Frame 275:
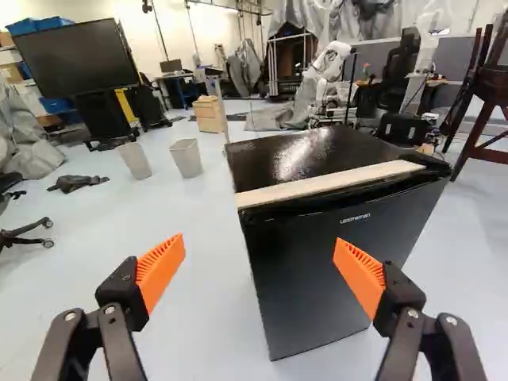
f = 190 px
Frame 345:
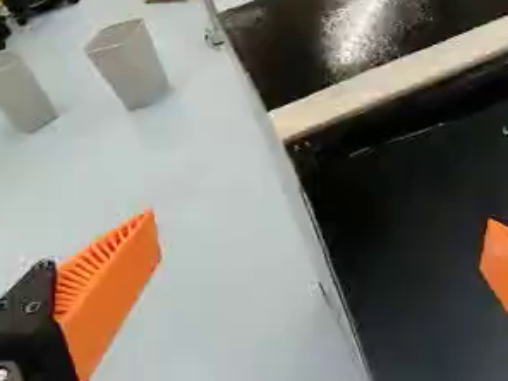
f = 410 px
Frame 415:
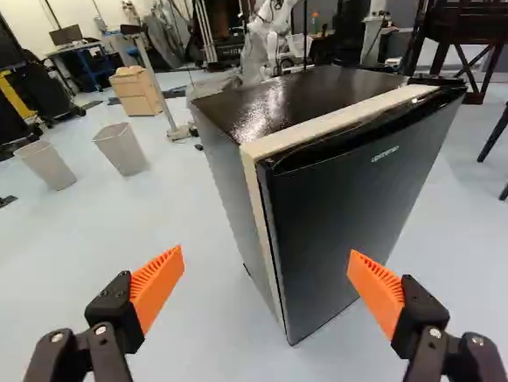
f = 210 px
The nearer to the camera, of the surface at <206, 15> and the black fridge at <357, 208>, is the black fridge at <357, 208>.
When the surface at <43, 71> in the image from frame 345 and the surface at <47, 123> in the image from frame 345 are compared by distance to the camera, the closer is the surface at <47, 123> in the image from frame 345.
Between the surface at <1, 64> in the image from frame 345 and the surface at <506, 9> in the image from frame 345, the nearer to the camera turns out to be the surface at <506, 9> in the image from frame 345.
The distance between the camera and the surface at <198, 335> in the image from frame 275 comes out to 86 cm.
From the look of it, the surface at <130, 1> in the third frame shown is 619 cm from the camera.
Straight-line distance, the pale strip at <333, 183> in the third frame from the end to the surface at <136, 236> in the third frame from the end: 158 cm.
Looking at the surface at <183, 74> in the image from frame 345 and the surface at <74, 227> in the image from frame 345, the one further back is the surface at <183, 74> in the image from frame 345.
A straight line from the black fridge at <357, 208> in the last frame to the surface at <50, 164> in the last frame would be 234 cm long.
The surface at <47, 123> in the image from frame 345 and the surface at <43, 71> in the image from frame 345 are 98 cm apart.
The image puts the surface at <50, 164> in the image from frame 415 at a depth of 180 cm.
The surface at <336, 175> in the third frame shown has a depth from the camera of 33 cm.
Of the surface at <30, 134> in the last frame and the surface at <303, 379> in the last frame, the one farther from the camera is the surface at <30, 134> in the last frame.
